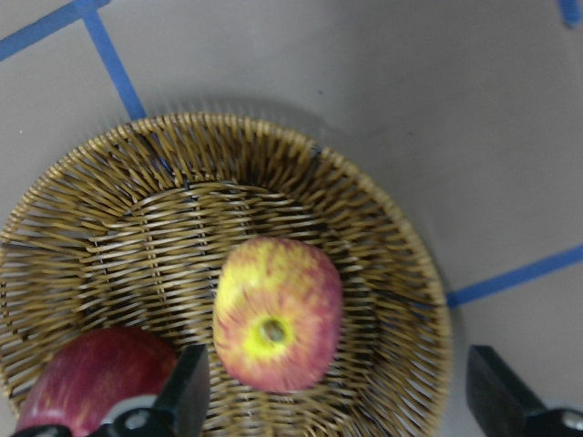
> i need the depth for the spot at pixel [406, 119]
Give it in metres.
Estimated at 0.252 m.
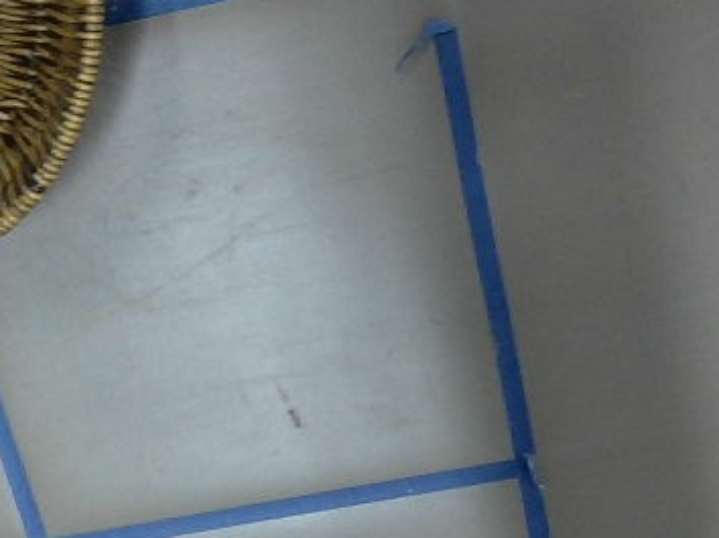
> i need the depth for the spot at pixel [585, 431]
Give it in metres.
Estimated at 0.445 m.
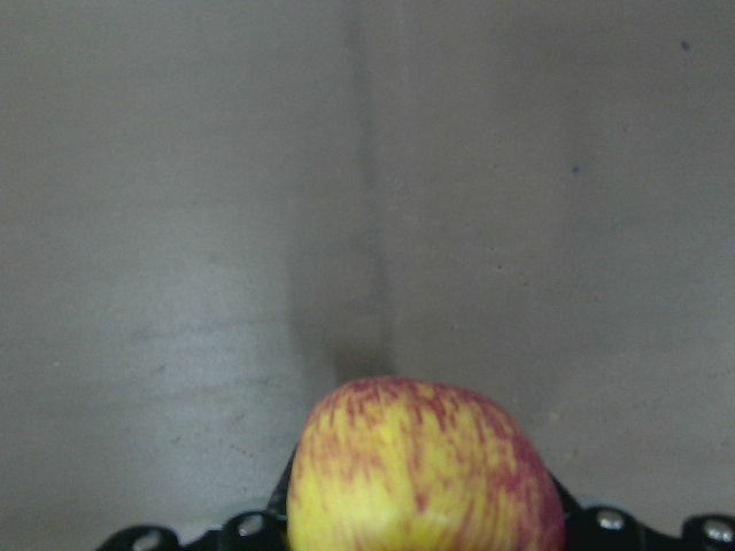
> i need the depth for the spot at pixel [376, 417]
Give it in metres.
Estimated at 0.121 m.
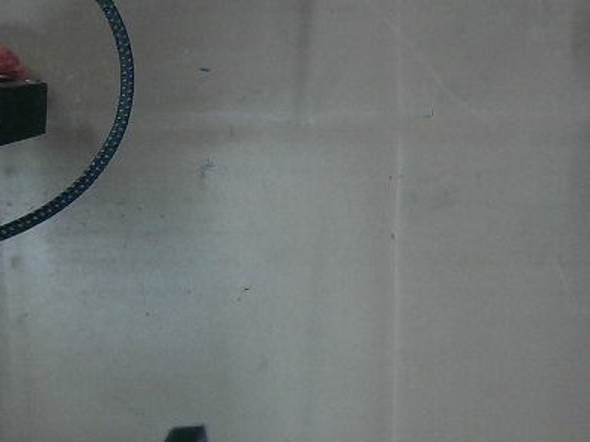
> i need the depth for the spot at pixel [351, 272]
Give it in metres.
Estimated at 0.451 m.
